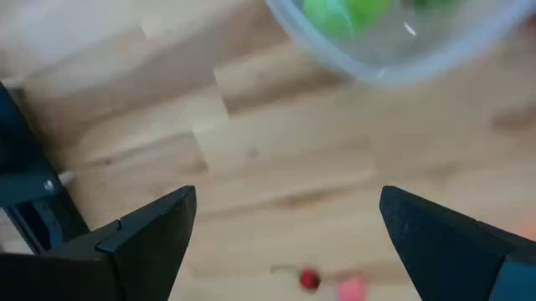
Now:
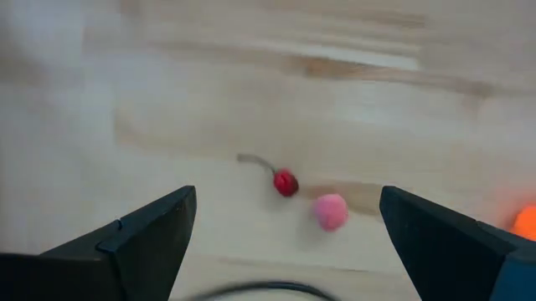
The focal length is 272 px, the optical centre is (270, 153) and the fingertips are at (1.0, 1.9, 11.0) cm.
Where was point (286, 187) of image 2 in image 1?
[311, 282]
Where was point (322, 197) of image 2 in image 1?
[345, 281]
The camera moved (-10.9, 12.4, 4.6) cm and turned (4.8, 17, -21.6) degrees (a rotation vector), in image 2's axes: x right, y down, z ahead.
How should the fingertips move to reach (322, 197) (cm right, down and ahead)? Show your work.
Same point in image 1: (345, 281)
Lens distortion: small
With the camera's turn undone = (345, 281) rotated by (-4.8, -17, 21.6) degrees = (208, 312)
Parallax in y = 312 − 197 = 115 px
Pixels from centre = 312 − 153 = 159 px
Depth = (focal length × move down − pixels from centre × move ahead) / parallax = (272 × 12.4 − 159 × 4.6) / 115 = (3372.8 − 731.4) / 115 = 2641.4 / 115 = 23.0 cm
Right of the camera = (x − centre x) × depth / focal length = (322 − 270) × 23.0 / 272 = 4.4 cm
Down from the camera = (y − centre y) × depth / focal length = (197 − 153) × 23.0 / 272 = 3.7 cm
From the fingertips = (right, down, depth) − fingertips = (4.4, 3.7, 23.0) − (1.0, 1.9, 11.0) = (3.4, 1.8, 12.0) cm
Would closing now pinch that exact spot? no
